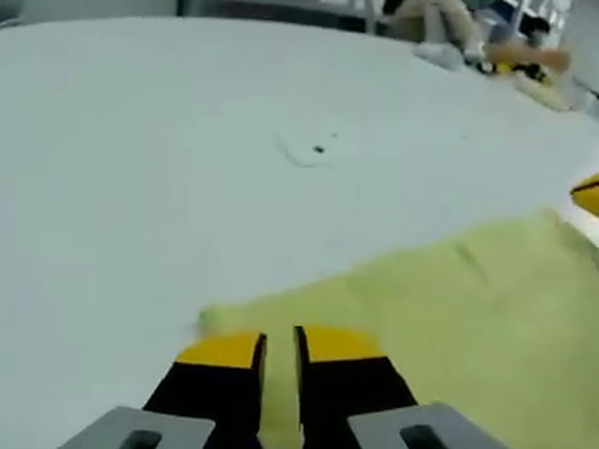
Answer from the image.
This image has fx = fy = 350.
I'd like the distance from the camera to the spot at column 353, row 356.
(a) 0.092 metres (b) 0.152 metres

a

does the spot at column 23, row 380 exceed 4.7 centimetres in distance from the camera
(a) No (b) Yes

b

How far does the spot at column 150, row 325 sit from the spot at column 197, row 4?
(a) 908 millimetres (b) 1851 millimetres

b

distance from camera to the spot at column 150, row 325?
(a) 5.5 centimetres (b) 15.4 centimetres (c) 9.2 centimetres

b

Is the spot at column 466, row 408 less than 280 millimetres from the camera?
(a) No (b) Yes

b

